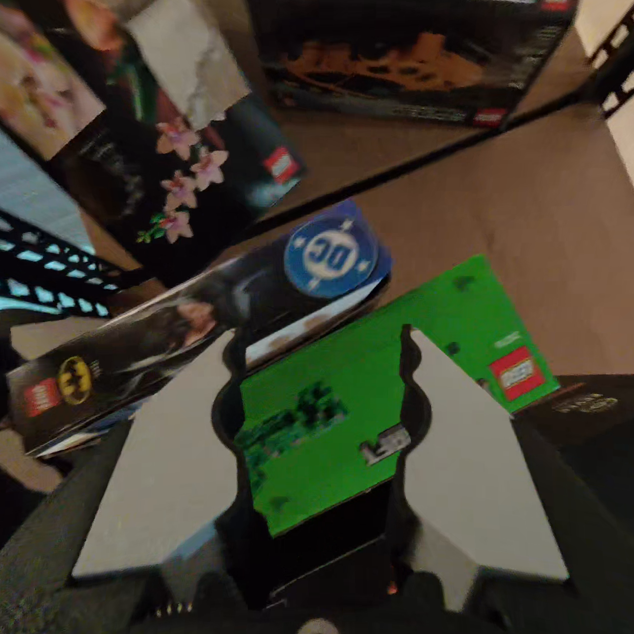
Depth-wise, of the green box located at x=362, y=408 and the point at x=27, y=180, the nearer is the green box located at x=362, y=408.
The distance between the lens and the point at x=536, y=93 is 48.4 cm.
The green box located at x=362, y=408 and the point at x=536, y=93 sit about 47.7 cm from each other.
